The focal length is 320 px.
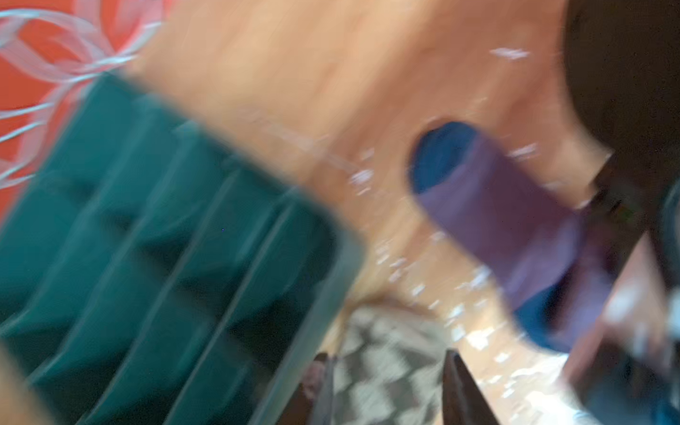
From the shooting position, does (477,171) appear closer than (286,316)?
Yes

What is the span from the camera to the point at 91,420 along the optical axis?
0.288 m

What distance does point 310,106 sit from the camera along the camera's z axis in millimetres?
341

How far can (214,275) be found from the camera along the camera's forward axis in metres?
0.313

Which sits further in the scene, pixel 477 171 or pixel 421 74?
pixel 421 74

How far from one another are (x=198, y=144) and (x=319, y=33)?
17.5 centimetres

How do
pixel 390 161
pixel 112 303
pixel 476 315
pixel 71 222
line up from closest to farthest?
pixel 476 315, pixel 390 161, pixel 112 303, pixel 71 222

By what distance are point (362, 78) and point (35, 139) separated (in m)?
0.442

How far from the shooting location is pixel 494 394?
240 mm

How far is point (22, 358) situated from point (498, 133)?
0.440m

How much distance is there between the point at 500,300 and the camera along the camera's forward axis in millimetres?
246

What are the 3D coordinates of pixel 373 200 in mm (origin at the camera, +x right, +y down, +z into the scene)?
(33, -11, 299)

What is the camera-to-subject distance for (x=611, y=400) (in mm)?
104

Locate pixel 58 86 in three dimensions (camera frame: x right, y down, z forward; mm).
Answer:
(-354, -153, 448)

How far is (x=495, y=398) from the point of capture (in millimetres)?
240

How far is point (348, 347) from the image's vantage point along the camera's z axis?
0.278m

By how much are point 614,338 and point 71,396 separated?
0.382 meters

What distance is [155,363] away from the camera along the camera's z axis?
312 millimetres

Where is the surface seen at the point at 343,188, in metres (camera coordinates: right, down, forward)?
(0.005, -0.023, 0.312)

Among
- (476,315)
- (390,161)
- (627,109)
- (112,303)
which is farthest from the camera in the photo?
(112,303)

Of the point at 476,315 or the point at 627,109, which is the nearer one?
the point at 627,109

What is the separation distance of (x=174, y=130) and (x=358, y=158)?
6.88 inches

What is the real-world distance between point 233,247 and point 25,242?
20.7 cm
